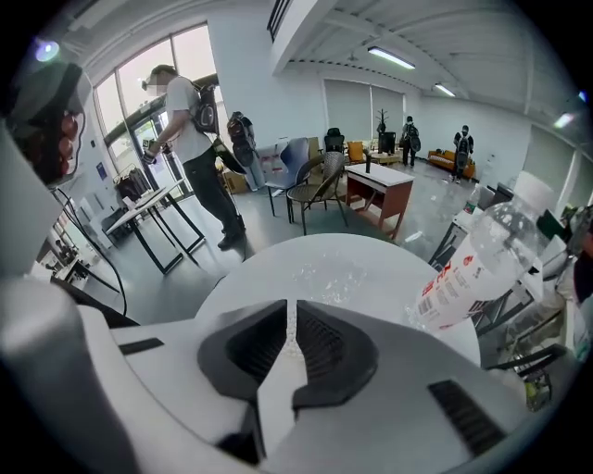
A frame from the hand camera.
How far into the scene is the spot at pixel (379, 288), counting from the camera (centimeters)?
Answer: 21.4 centimeters
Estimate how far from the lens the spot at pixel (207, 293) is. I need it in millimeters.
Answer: 1047 millimeters
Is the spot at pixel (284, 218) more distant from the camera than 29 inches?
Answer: yes
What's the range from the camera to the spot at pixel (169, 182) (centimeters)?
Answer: 305.8 centimeters
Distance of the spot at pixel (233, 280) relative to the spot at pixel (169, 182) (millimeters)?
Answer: 4688 millimeters
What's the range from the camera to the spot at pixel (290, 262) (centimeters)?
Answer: 28.9 centimeters
